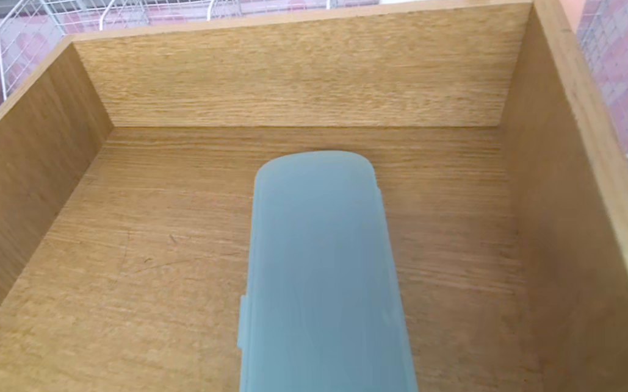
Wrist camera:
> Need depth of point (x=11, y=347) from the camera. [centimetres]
21.2
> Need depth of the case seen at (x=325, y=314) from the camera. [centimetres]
19.9
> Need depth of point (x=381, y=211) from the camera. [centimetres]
23.9
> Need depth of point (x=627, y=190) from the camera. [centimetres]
15.7
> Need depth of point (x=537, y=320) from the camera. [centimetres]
20.5
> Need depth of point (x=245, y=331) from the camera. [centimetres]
19.6
